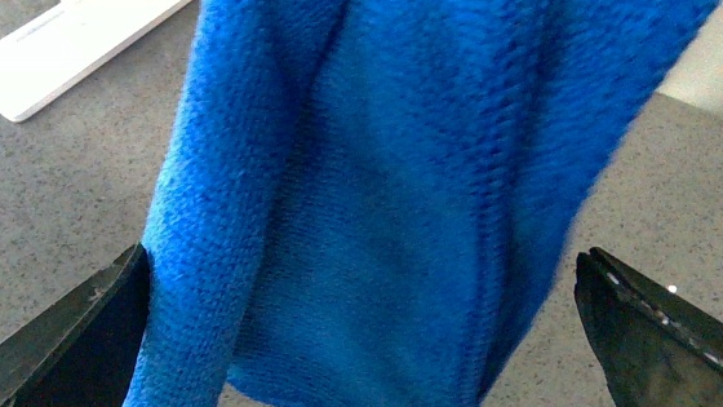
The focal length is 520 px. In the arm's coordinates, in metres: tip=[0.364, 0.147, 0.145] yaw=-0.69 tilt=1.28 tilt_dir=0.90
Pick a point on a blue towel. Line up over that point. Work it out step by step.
Blue towel: pixel (443, 20)
Going straight down, the gripper lands at: (349, 284)
Gap right in the picture ~ 0.013 m
Gap up in the picture ~ 0.011 m
Picture right, in the arm's axes = (cos(yaw), sin(yaw)) = (cos(-0.69), sin(-0.69)) = (0.771, -0.637)
Picture up, in the arm's axes = (-sin(yaw), cos(yaw)) = (0.637, 0.771)
Move = gap right * picture right + gap up * picture up = 0.013 * (0.771, -0.637) + 0.011 * (0.637, 0.771) = (0.017, 0.000) m
Goal = tip + move = (0.364, 0.147) + (0.017, 0.000) = (0.381, 0.147) m
Distance to move = sqrt(0.017**2 + 0.000**2) = 0.017 m
Already lined up (within 0.02 m)? 0.017 < 0.02, so yes
